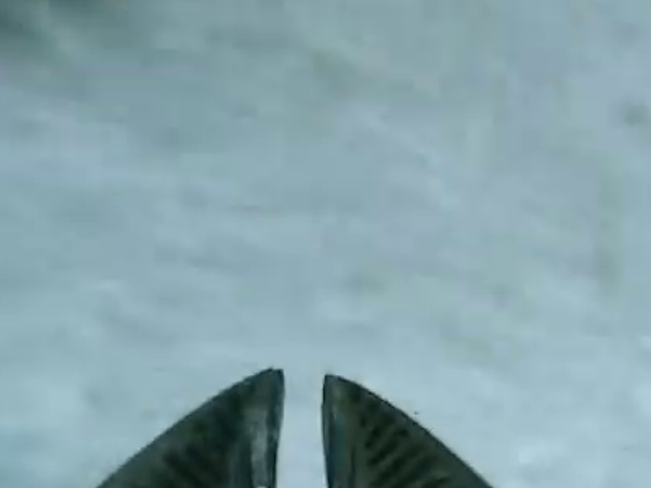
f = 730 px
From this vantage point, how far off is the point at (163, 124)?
Close to 0.196 m.
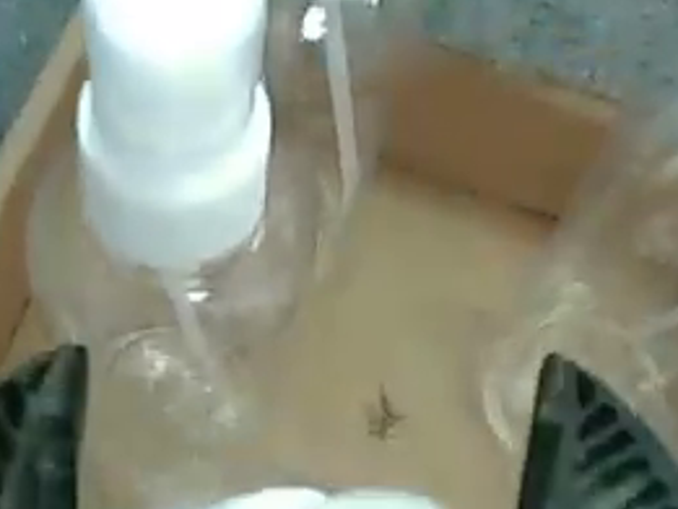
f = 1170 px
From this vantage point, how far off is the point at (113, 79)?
Close to 0.110 m.
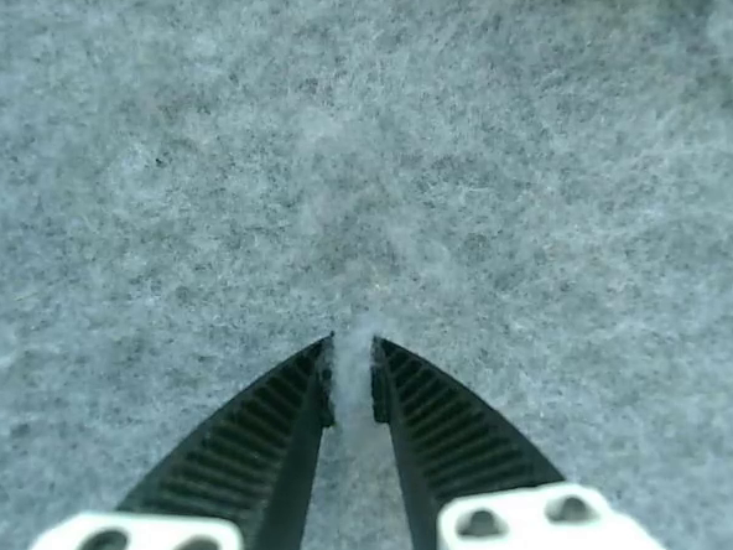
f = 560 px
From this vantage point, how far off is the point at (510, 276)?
Close to 0.134 m.
